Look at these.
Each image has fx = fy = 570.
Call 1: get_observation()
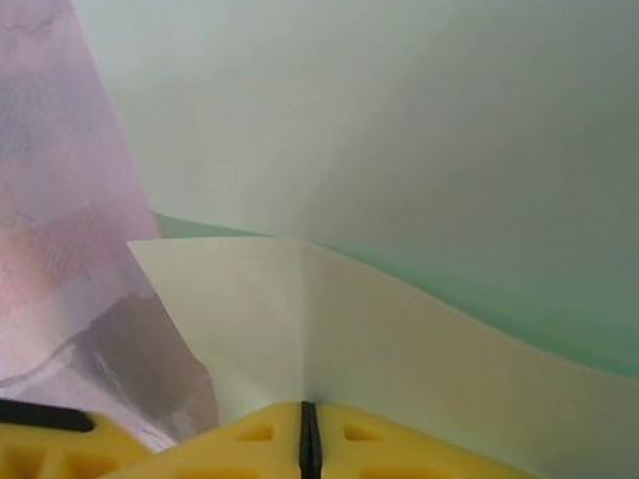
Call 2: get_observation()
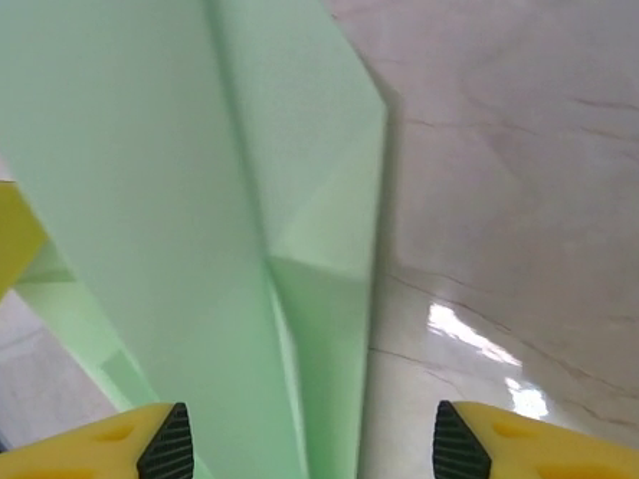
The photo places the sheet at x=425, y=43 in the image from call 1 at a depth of 54mm.
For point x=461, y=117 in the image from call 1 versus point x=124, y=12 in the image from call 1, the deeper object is point x=124, y=12 in the image from call 1.
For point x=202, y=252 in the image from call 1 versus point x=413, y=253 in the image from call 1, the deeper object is point x=202, y=252 in the image from call 1.
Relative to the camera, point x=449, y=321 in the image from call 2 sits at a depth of 113mm.
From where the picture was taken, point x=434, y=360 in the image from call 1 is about 71mm away.
